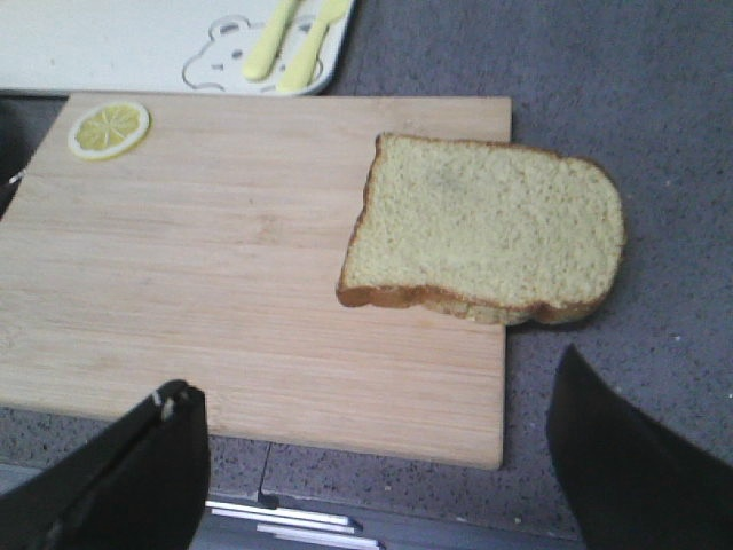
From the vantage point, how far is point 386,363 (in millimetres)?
288

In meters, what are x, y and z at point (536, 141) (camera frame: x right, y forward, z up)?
(0.114, 0.371, 0.079)

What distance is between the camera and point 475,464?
0.868ft

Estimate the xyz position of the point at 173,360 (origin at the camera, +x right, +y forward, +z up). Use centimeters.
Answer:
(-10.1, 30.3, -5.3)

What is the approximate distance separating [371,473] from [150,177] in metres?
0.24

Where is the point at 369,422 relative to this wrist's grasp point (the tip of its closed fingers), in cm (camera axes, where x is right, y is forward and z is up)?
(0.0, 15.6, -4.6)

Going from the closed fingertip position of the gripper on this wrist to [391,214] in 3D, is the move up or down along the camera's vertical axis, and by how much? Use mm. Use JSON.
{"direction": "up", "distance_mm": 58}

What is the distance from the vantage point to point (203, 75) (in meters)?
0.45

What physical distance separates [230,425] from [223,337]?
0.05 metres

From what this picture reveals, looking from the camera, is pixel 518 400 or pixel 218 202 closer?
pixel 518 400

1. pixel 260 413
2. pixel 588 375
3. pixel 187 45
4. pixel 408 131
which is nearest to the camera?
pixel 588 375

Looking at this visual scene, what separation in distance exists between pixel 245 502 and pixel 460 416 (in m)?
0.11

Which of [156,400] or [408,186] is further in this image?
[408,186]

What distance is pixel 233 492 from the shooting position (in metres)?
0.28

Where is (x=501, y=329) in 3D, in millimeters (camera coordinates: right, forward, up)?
(71, 290, -35)

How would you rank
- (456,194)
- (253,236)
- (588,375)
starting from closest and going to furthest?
(588,375) < (456,194) < (253,236)

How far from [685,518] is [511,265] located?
0.741 ft

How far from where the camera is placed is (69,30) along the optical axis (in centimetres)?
50.6

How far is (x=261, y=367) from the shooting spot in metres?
0.29

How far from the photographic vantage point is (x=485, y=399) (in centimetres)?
27.1

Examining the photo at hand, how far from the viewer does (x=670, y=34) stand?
1.343 ft

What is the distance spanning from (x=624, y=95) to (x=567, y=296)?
18.3cm

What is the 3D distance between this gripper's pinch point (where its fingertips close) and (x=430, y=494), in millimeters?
170

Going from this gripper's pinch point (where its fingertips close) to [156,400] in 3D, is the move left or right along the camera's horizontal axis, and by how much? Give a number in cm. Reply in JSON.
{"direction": "left", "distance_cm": 4.0}

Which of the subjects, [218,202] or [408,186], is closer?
[408,186]

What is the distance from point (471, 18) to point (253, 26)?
0.585 ft

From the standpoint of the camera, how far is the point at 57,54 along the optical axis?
48.7 cm
